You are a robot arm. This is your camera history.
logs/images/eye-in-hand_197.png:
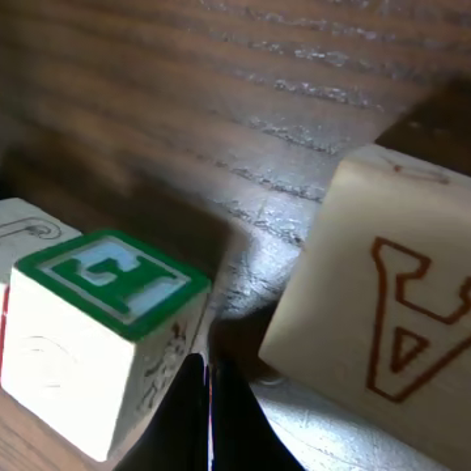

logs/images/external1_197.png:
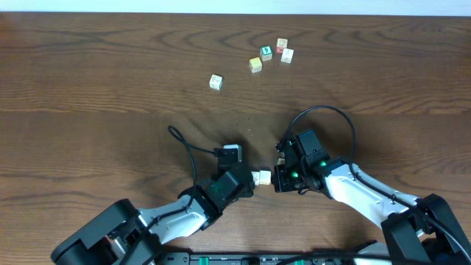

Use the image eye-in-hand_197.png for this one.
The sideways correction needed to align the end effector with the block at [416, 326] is one inch right.
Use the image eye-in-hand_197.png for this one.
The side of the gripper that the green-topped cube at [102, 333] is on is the left.
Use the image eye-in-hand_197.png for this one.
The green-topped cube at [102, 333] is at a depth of three inches.
